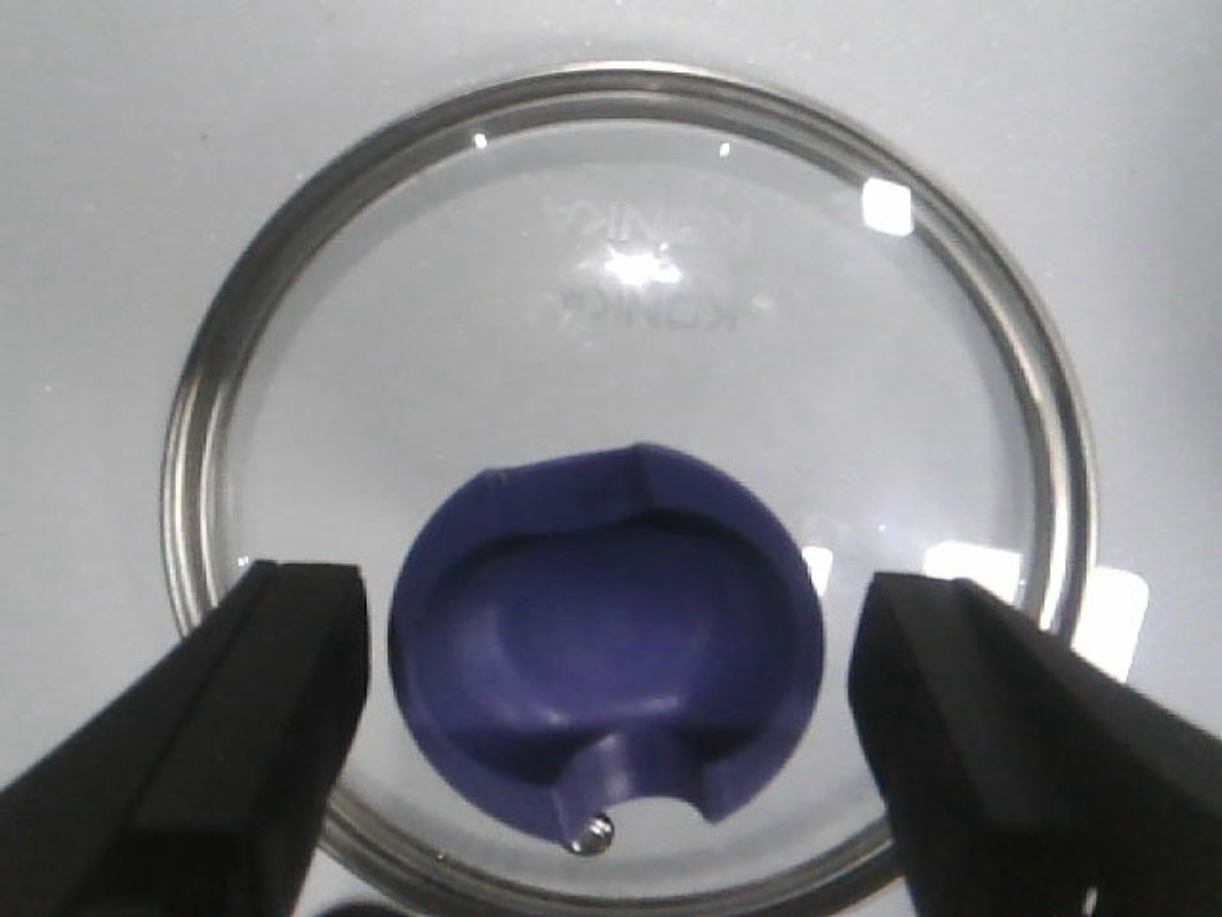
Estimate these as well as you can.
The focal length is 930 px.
width of the blue knob = 62 mm.
the blue knob at (608, 640) to the lid at (631, 497) straight line = 23 mm.
